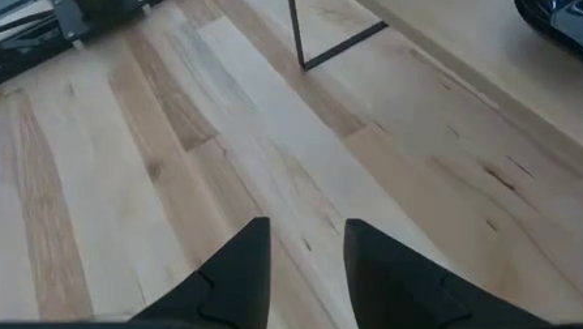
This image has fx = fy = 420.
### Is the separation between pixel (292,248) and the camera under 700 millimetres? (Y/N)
Y

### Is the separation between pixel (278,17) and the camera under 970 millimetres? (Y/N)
Y

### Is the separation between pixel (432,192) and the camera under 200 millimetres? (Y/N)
N

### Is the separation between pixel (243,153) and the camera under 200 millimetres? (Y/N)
N

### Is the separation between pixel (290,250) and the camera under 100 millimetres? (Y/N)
N

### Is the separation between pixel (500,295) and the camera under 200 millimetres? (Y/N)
N

